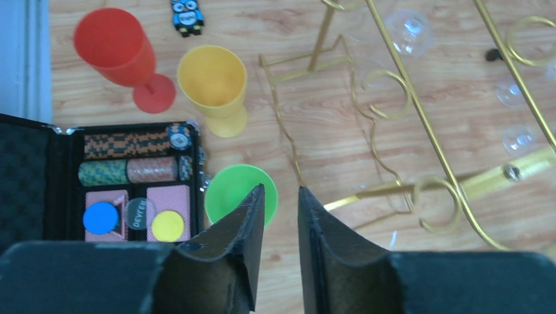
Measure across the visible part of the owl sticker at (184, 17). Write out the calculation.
True span ≈ 5.3 cm
Edge pixels: (173, 19), (202, 16)
Span in pixels = √((202 - 173)² + (19 - 16)²) = 29 px
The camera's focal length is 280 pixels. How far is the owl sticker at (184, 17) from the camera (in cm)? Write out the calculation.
Depth = focal length · true span / span in pixels = 280 · 5.3 / 29 = 51.2 cm
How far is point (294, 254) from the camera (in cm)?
48.0
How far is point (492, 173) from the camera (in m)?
0.182
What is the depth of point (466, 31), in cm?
58.7
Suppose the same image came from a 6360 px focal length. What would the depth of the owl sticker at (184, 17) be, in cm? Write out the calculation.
Depth = focal length · true span / span in pixels = 6360 · 5.3 / 29 = 1162.3 cm
